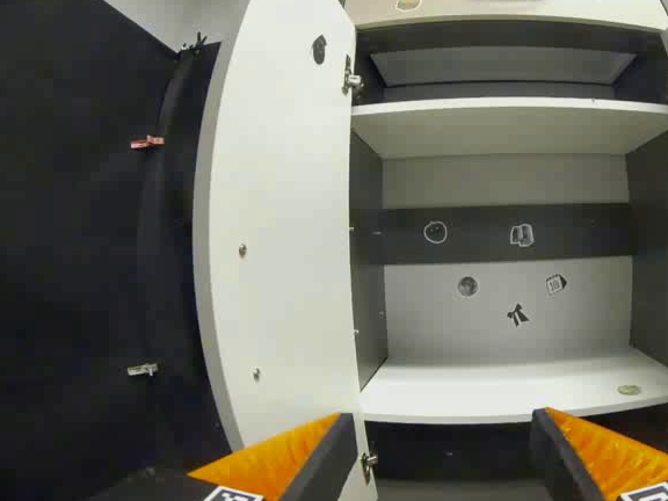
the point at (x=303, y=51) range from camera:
32.4cm
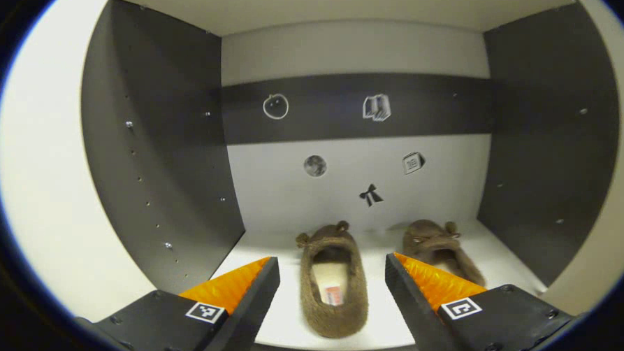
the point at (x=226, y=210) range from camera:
37.8cm
